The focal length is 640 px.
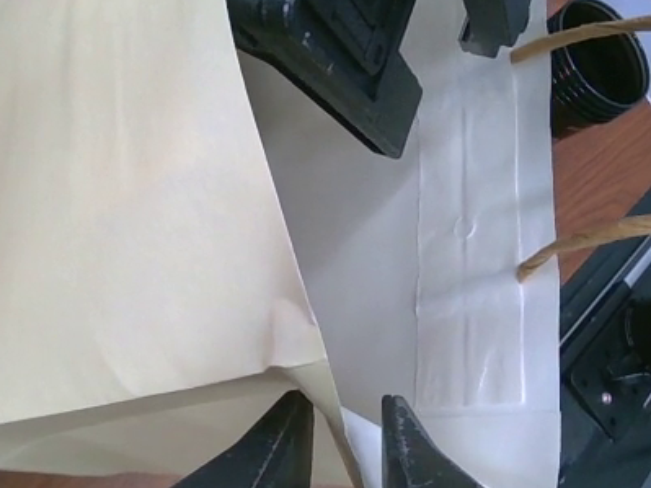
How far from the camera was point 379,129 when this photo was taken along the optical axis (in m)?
0.160

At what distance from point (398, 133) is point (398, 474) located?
0.108 metres

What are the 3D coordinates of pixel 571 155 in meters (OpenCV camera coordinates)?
(0.228, -0.082, 0.580)

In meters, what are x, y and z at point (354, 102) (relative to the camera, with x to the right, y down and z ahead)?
(0.006, -0.030, 0.137)

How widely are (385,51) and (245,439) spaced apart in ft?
0.277

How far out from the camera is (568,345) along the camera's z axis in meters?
0.502

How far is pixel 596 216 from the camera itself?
56.7 cm

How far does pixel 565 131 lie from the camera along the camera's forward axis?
0.483m

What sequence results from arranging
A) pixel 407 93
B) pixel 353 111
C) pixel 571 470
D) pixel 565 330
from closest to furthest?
pixel 353 111
pixel 407 93
pixel 571 470
pixel 565 330

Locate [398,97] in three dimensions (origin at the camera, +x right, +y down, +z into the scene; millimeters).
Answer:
(19, -37, 165)

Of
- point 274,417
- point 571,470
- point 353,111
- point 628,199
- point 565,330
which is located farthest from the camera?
point 628,199

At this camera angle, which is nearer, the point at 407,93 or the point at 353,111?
the point at 353,111

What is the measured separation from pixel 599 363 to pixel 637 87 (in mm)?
216

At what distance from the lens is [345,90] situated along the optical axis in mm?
130

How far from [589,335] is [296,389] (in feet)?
1.441

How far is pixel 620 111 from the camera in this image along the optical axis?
17.97 inches

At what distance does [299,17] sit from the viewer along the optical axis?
105mm

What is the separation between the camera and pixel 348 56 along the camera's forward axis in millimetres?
127

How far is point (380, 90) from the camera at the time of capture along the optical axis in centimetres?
14.7

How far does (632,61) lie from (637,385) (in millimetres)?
260

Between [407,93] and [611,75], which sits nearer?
[407,93]

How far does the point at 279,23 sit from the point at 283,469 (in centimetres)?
7.0

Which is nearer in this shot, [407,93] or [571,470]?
[407,93]
